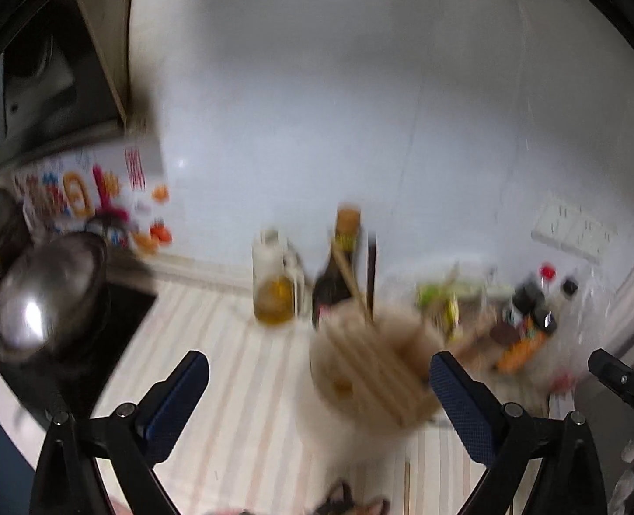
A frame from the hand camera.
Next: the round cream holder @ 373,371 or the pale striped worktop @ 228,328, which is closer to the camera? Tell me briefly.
The round cream holder is in front.
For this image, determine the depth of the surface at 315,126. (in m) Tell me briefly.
That's 0.328 metres.
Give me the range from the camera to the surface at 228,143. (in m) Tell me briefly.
Around 0.359 metres.
